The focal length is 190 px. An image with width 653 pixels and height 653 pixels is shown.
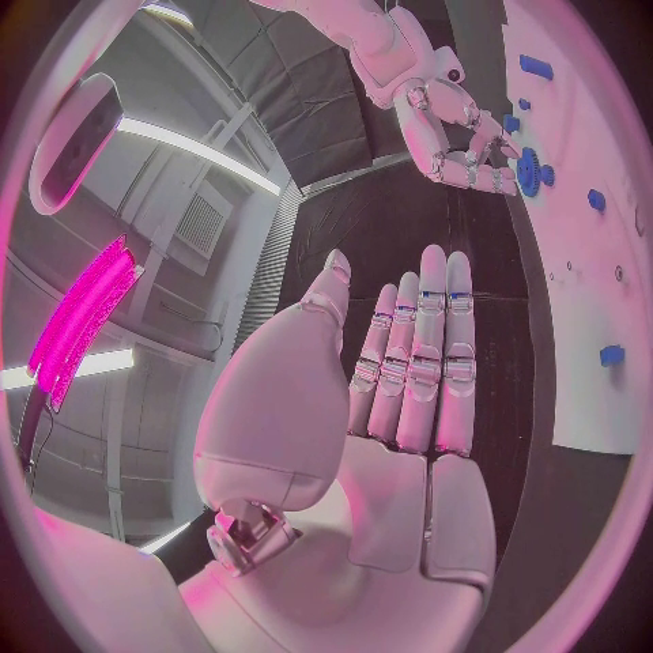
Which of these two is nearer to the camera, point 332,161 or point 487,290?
point 487,290

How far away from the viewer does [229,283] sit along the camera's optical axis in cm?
182.1

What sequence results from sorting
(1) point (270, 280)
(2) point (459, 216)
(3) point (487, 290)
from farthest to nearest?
(1) point (270, 280) → (2) point (459, 216) → (3) point (487, 290)

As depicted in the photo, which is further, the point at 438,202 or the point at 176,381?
the point at 176,381

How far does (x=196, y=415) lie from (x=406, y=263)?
210.7 cm

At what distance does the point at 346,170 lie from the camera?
3.602 feet

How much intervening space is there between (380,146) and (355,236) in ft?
1.795

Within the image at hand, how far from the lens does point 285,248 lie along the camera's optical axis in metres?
1.481

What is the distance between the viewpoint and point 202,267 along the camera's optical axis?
1814 millimetres

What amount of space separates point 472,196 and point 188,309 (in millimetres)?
2577

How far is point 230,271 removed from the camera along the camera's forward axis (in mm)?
1868

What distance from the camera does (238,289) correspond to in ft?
5.664

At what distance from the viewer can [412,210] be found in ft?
2.649

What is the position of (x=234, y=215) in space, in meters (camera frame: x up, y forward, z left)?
(1.152, 2.034, 1.208)

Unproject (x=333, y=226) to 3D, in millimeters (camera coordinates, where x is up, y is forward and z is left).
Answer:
(513, 1104, -29)

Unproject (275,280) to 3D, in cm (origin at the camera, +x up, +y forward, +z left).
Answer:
(30.4, 143.5, 43.1)

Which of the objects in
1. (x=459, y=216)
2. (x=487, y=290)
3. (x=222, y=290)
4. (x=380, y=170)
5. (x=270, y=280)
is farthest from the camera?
(x=222, y=290)

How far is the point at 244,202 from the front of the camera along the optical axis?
2119mm

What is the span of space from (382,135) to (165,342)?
243.1 centimetres

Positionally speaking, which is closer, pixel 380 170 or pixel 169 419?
pixel 380 170

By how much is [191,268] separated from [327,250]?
166.5cm

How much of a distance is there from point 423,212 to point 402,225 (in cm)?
12.1

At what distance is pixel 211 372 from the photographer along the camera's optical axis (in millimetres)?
1647
